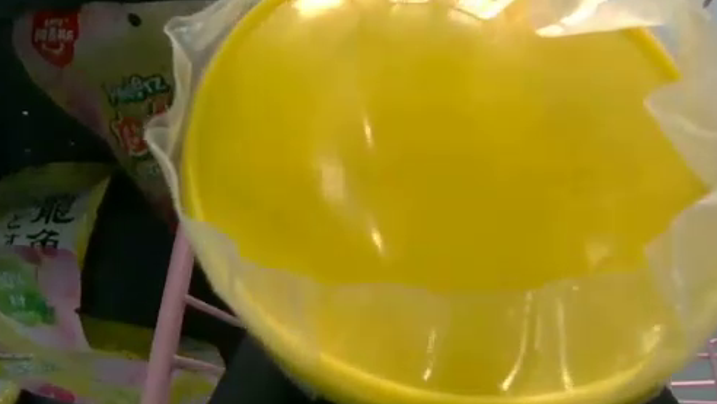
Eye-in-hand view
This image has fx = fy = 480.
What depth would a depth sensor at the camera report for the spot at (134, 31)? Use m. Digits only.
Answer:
0.277
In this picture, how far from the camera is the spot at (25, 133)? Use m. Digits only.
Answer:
0.443
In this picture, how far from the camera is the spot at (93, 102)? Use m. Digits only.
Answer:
0.307
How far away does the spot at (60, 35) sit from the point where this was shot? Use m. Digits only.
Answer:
0.288
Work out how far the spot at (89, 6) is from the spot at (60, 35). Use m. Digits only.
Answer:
0.024
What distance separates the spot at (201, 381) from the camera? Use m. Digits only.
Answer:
0.307
